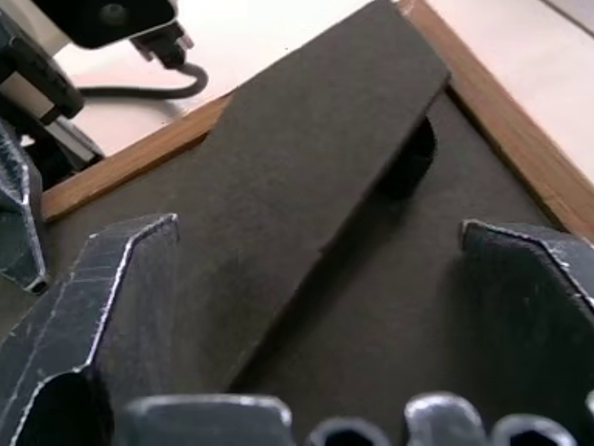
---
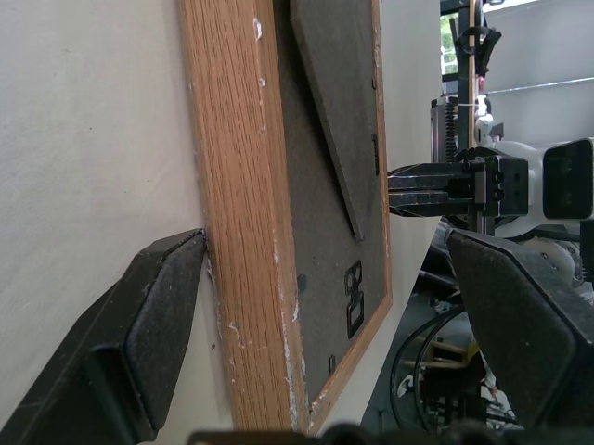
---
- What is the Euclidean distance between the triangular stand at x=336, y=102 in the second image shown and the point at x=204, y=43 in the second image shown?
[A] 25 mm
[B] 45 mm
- B
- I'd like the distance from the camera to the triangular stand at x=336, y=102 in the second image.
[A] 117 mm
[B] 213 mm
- A
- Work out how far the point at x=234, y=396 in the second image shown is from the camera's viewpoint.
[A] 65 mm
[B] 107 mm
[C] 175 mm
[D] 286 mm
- B
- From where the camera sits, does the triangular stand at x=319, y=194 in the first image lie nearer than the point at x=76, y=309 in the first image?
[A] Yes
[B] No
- B
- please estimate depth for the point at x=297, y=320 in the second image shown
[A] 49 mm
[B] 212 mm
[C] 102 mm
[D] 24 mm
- C
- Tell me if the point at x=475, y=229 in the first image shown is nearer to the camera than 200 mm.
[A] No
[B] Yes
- B
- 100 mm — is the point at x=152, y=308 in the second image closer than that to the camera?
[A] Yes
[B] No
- A
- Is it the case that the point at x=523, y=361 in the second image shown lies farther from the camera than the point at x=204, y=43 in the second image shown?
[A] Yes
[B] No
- B
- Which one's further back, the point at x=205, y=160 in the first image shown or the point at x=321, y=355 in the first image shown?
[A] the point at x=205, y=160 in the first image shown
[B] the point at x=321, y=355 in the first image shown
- A
